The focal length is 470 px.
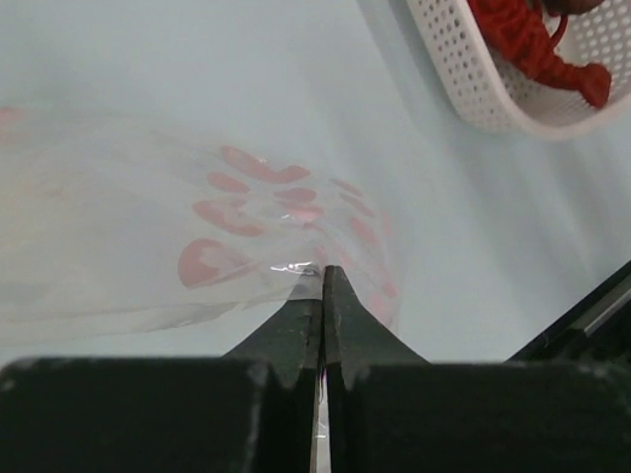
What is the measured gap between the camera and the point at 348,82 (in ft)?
1.377

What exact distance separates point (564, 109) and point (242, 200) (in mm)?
335

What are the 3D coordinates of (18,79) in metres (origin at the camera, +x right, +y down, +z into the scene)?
(-0.203, -0.108, 0.322)

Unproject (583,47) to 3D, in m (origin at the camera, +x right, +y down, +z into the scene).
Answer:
(0.300, -0.211, 0.510)

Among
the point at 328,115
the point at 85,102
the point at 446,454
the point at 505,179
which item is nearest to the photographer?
the point at 446,454

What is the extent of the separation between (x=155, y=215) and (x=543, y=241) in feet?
1.299

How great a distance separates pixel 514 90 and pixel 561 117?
60mm

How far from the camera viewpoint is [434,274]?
0.447m

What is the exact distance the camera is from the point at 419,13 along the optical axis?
427 millimetres

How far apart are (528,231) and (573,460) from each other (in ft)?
1.682

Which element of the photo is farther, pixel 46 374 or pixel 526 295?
pixel 526 295

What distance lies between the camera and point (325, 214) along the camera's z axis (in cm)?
40.6

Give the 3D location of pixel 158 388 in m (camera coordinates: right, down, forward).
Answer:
(-0.011, 0.011, 0.033)

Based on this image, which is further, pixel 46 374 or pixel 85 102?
pixel 85 102

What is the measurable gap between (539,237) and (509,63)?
188 mm

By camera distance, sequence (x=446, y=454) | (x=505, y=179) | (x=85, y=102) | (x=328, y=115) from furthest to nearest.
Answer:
(x=505, y=179) > (x=328, y=115) > (x=85, y=102) > (x=446, y=454)

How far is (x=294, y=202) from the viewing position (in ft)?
1.301

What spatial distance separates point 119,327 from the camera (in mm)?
347

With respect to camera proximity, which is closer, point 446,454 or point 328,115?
point 446,454

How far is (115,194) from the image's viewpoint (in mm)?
341

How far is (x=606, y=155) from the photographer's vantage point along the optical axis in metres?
0.549

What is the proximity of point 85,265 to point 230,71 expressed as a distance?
0.185 m

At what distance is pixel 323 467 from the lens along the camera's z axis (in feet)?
0.217
